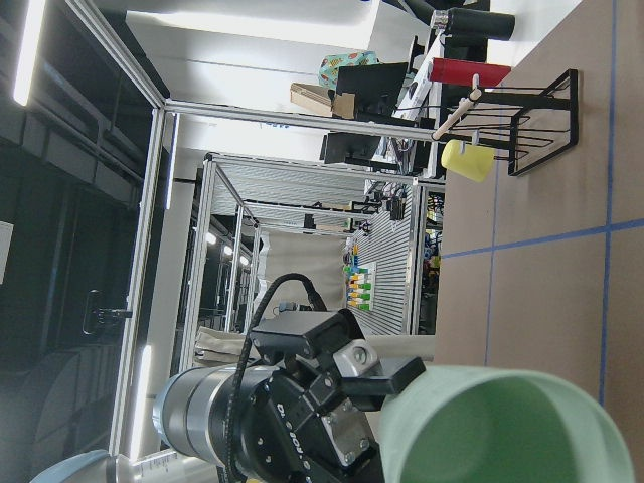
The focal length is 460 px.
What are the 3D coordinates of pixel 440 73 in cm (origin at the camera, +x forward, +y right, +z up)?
(131.8, 33.5, 47.1)

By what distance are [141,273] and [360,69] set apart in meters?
1.412

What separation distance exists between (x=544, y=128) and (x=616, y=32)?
0.208m

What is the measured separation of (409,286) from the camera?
2.065 metres

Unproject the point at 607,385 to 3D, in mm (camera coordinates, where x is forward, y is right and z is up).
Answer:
(634, 391, -201)

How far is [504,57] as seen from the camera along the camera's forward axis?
4.468 ft

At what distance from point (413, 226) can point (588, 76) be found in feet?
4.454

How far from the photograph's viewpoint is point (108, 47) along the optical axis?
1.057m

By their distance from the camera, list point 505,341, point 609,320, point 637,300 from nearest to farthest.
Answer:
point 637,300, point 609,320, point 505,341

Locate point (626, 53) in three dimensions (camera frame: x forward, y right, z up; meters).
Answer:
(0.654, 0.431, 0.264)

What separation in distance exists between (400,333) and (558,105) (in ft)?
4.849

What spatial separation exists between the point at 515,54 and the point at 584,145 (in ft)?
2.198

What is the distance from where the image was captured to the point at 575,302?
0.728 metres

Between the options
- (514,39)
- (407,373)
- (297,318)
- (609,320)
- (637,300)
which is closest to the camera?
(407,373)

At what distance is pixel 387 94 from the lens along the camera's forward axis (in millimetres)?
2323

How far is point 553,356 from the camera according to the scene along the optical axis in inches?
30.45

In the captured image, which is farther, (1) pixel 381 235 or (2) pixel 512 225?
(1) pixel 381 235

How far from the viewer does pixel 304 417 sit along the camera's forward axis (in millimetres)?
290

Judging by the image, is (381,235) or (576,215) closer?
(576,215)

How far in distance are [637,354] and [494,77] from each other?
3.114 ft

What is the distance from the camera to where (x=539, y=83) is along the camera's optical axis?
91.2 centimetres

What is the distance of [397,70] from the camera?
2.214 meters

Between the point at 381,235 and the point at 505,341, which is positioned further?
the point at 381,235
